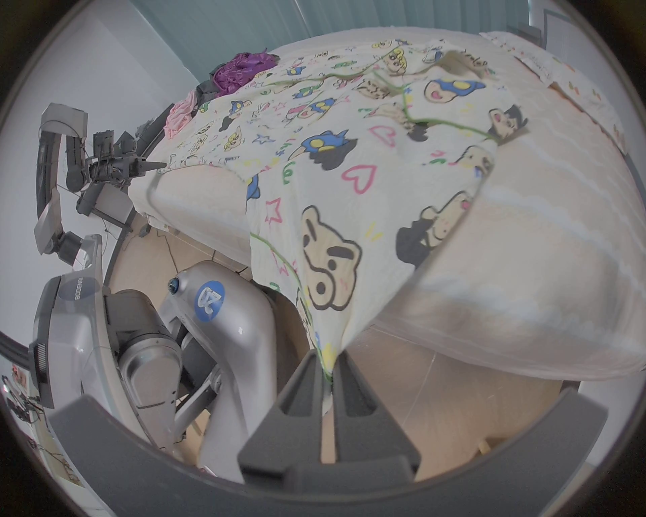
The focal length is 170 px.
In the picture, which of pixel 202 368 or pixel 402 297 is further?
pixel 202 368

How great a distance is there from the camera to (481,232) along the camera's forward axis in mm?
84

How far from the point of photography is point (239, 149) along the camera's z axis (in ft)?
0.59

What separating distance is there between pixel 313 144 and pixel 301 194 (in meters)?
0.05

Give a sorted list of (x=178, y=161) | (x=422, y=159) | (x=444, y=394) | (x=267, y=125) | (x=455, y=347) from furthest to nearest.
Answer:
(x=444, y=394), (x=178, y=161), (x=267, y=125), (x=455, y=347), (x=422, y=159)

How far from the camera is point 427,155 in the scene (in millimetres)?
93

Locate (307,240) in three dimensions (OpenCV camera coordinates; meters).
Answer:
(-0.009, -0.010, 0.100)

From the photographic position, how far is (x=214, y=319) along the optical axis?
0.32 metres

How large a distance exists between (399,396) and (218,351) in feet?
1.56

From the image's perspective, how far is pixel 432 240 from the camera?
8.7 centimetres

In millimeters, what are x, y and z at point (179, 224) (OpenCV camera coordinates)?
(-297, -71, 294)

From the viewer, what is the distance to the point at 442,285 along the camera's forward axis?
3.62 inches

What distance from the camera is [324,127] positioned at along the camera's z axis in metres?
0.13

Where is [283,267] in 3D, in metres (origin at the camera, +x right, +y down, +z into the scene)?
(-0.025, 0.005, 0.112)

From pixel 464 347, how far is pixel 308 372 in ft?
0.56

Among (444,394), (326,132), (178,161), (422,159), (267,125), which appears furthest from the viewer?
(444,394)

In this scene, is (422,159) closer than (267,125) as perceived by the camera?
Yes

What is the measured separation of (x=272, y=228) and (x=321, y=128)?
0.337ft

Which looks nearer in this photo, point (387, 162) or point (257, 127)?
point (387, 162)

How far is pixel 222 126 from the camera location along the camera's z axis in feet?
0.76

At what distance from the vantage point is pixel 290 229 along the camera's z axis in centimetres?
10.7

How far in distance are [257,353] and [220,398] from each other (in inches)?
6.17

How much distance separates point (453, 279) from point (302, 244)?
0.09 meters
